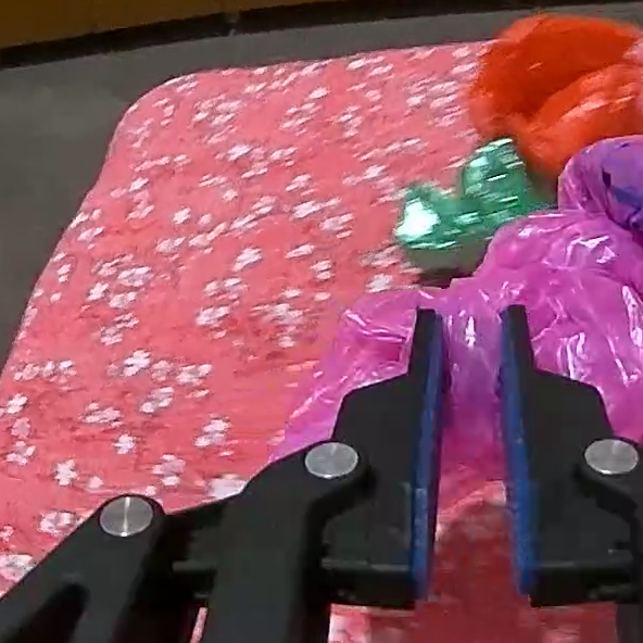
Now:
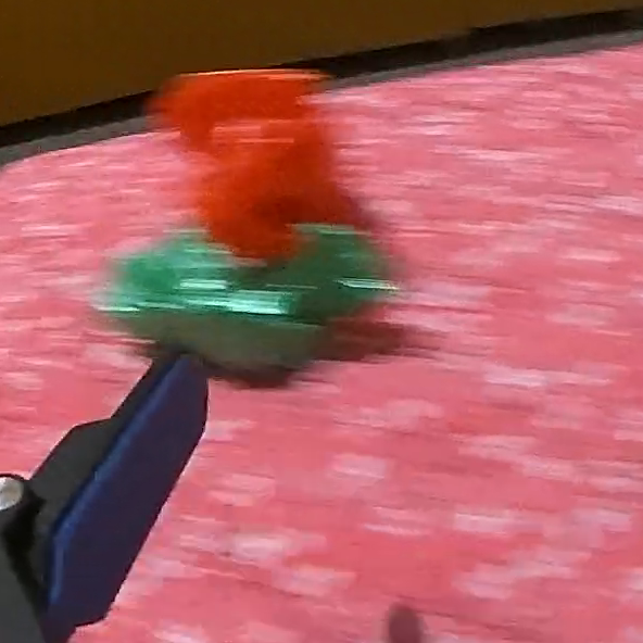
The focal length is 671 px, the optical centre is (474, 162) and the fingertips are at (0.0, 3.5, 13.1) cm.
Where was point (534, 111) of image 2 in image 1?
out of view
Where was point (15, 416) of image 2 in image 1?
[266, 353]
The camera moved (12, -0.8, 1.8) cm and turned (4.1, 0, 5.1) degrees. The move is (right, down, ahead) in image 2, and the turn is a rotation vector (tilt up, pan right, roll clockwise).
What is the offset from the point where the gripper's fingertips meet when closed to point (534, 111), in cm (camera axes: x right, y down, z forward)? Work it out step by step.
Same point in image 1: out of view, so can't triangulate
Depth by eye: about 37.4 cm
Right of the camera = (x - centre x) * depth / focal length = (534 - 474) * 37.4 / 671 = 3.3 cm
Down from the camera = (y - centre y) * depth / focal length = (111 - 162) * 37.4 / 671 = -2.8 cm
Offset = (right, down, depth) - fingertips = (3.3, -2.8, 37.4) - (0.0, 3.5, 13.1) = (3.3, -6.3, 24.3) cm
Would the fingertips close on that exact spot? no
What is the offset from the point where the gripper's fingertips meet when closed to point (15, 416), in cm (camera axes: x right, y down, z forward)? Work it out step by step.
Same point in image 1: (266, 353)
Lens distortion: too large to triangulate
Depth by eye: about 21.1 cm
Right of the camera: about -18.7 cm
Down from the camera: about 10.3 cm
Offset = (right, down, depth) - fingertips = (-18.7, 10.3, 21.1) - (0.0, 3.5, 13.1) = (-18.7, 6.8, 8.0) cm
Would the fingertips close on that exact spot? no
